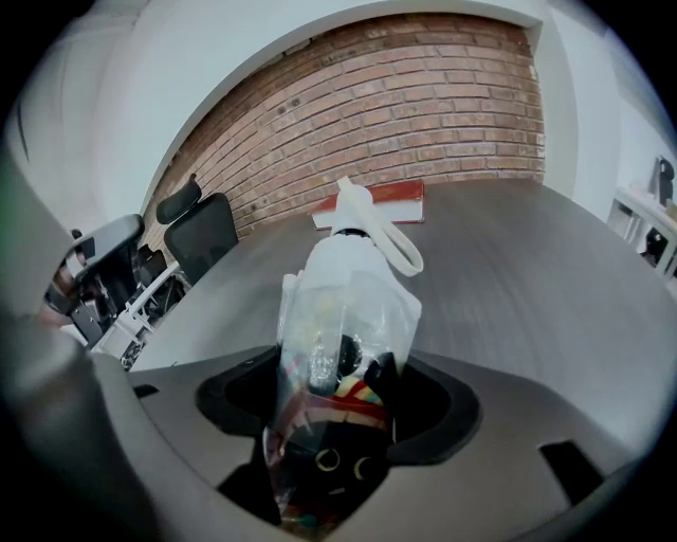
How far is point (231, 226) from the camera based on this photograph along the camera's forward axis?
71.6cm

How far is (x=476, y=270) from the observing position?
0.168 meters

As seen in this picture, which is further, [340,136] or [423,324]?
[340,136]

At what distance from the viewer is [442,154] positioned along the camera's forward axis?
0.482 m

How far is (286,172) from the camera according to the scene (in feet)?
2.223

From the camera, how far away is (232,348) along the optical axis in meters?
0.195

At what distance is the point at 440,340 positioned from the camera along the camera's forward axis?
0.421ft

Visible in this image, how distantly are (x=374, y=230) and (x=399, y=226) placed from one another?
25.9cm

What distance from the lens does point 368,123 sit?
19.01 inches

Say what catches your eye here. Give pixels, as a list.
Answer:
- brick wall (423, 118)
- umbrella (344, 319)
- white loop strap (401, 242)

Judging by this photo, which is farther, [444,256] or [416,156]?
[416,156]

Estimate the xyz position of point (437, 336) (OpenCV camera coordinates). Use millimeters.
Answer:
(96, 65, 133)

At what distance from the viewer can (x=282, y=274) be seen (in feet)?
1.011

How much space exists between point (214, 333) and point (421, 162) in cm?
83.1

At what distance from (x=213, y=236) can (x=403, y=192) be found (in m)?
0.899

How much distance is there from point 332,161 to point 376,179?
201 millimetres

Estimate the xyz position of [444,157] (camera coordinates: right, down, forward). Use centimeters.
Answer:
(42.5, -44.1, 48.7)

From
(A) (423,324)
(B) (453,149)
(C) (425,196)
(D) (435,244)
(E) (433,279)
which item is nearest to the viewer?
(A) (423,324)
